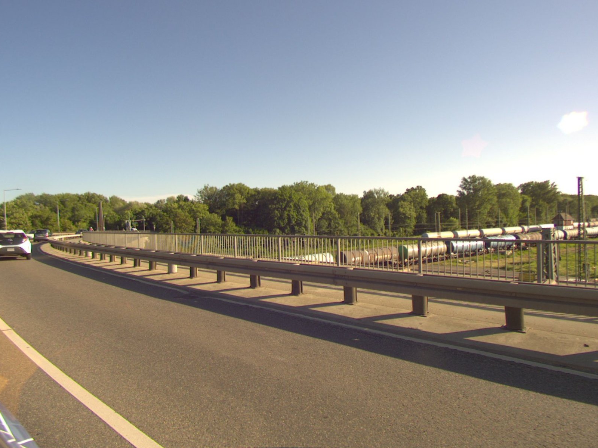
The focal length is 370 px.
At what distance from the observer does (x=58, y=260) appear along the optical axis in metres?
17.1

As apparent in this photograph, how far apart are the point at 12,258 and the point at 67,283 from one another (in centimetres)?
1204

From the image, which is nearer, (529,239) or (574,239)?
(574,239)

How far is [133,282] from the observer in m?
10.2

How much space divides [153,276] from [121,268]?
2725 mm

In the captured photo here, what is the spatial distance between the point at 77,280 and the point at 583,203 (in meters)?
58.1

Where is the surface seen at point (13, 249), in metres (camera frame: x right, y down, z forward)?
(-13.22, 1.16, 16.98)

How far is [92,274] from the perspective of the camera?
39.9 feet

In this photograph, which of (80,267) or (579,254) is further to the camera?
(80,267)

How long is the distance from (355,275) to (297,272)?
1293 mm

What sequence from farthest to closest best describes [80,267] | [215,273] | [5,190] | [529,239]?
[5,190]
[80,267]
[215,273]
[529,239]

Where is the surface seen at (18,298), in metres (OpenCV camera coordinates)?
(-5.83, 1.51, 7.61)

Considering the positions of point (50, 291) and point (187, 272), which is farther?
point (187, 272)

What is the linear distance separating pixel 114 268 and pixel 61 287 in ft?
12.0

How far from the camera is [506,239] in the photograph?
753 centimetres

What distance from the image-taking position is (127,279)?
10592mm

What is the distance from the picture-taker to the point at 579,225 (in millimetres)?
49468

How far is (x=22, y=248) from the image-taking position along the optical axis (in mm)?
17273

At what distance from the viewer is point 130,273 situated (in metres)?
11.6

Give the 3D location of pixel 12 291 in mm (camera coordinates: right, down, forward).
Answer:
(-6707, 1532, 8597)

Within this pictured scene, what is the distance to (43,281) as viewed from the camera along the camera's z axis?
398 inches

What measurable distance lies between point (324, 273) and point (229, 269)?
2.78 meters

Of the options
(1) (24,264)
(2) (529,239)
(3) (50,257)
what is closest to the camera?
(2) (529,239)
